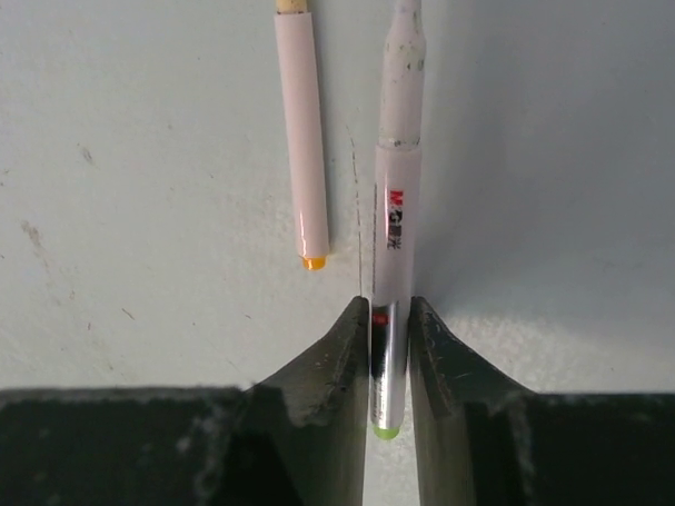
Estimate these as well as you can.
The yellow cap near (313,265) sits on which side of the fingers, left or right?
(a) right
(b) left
(b)
